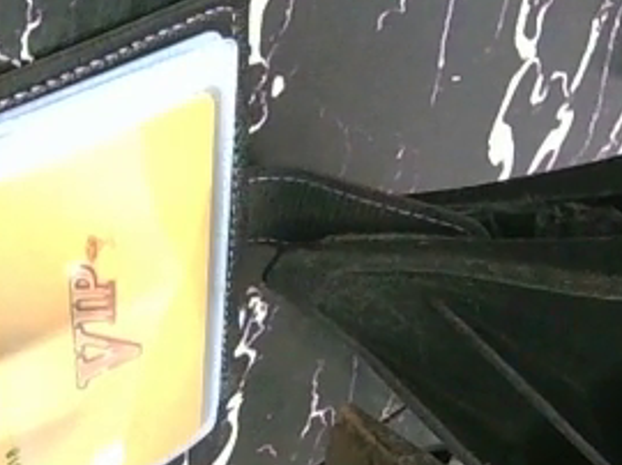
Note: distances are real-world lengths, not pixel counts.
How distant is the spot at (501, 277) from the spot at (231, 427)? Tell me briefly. 0.099 m
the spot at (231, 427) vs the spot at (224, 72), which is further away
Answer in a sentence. That would be the spot at (231, 427).
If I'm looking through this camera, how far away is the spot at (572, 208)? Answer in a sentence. The spot at (572, 208) sits about 0.190 m away.
